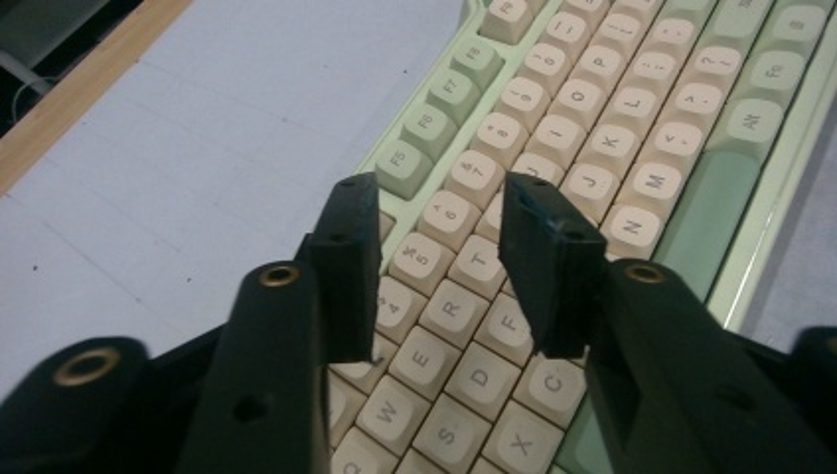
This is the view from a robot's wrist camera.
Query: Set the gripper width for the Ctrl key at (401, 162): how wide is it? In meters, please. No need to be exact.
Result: About 0.02 m.
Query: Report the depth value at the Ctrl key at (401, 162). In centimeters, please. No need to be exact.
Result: About 16 cm.
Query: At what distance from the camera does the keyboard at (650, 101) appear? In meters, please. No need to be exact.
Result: About 0.16 m.
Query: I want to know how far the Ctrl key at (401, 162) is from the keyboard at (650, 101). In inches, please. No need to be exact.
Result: About 4 in.
